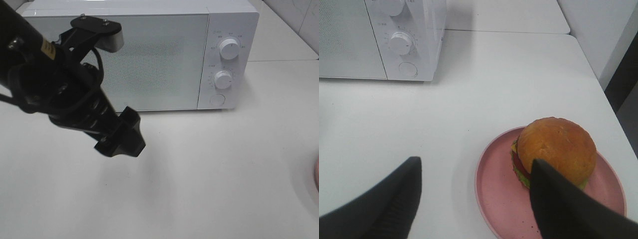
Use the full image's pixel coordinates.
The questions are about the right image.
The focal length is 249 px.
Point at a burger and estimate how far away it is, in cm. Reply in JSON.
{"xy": [555, 150], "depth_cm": 29.0}
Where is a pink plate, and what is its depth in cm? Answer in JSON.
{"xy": [496, 194], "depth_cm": 34.1}
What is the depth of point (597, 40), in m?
0.57
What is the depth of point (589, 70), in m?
0.56
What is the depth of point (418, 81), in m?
0.53
